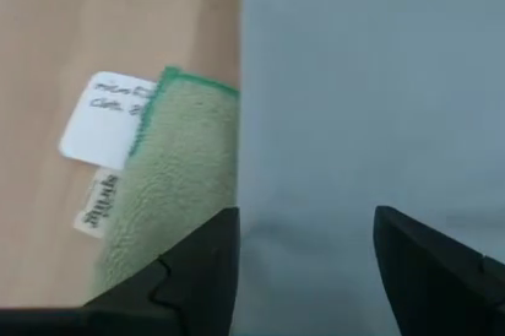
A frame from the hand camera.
Left or right of the gripper: the white care label @ <104, 122>? Tell me briefly. Answer: It's left for the white care label @ <104, 122>.
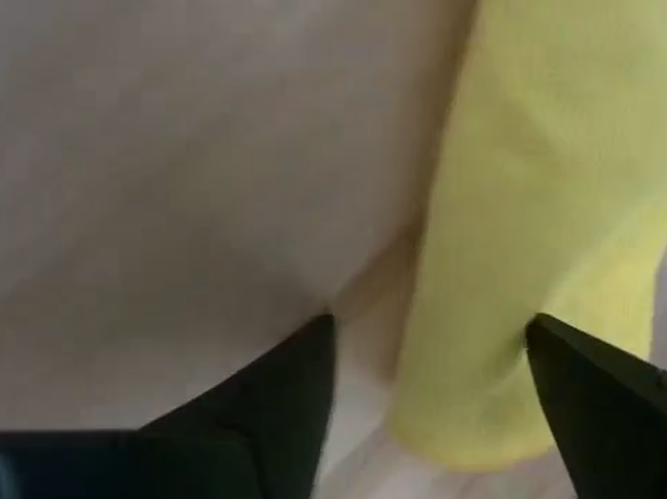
Left or right of the gripper: the yellow towel @ <607, 85>? Tell me briefly. Answer: It's right for the yellow towel @ <607, 85>.
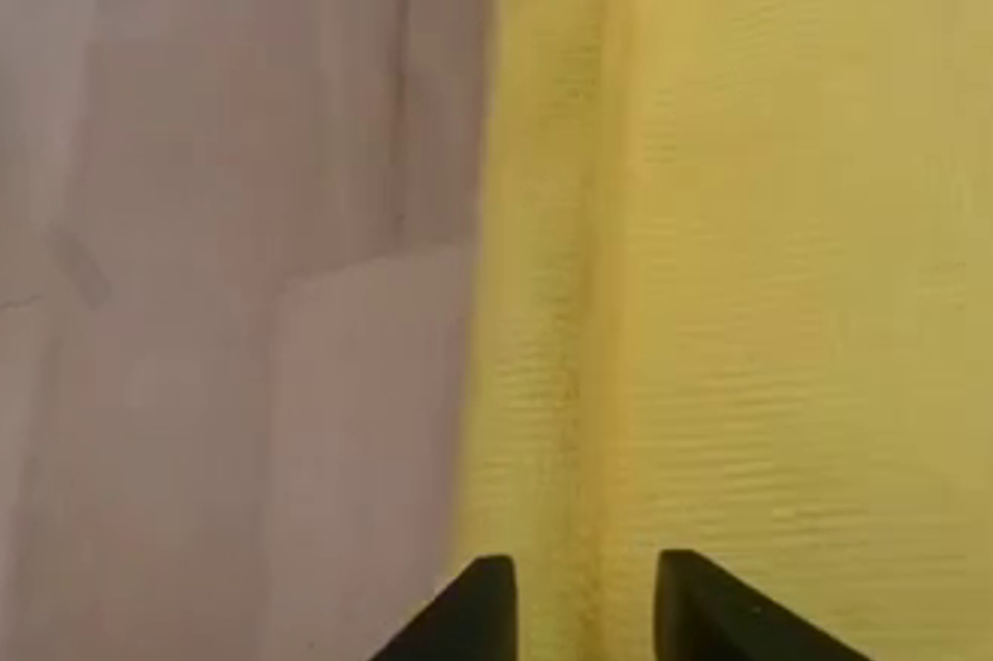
Left or right of the gripper: the yellow towel @ <961, 303>? Tell me briefly. Answer: It's right for the yellow towel @ <961, 303>.
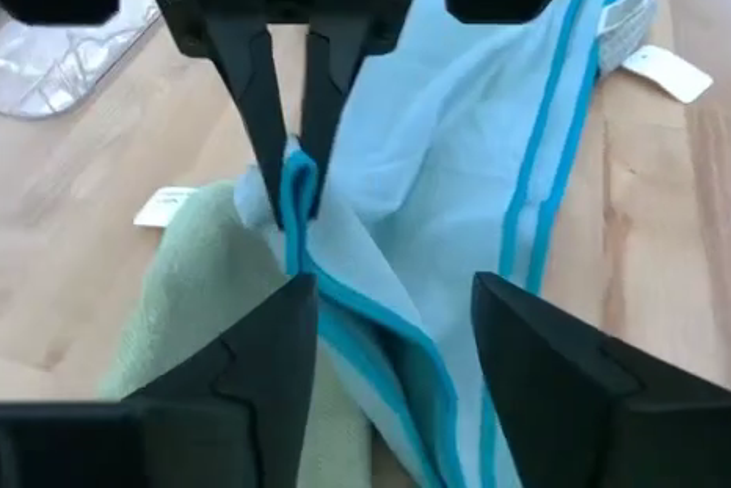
Left or right of the gripper: the white care label @ <654, 63>? Tell me briefly. Answer: It's right for the white care label @ <654, 63>.
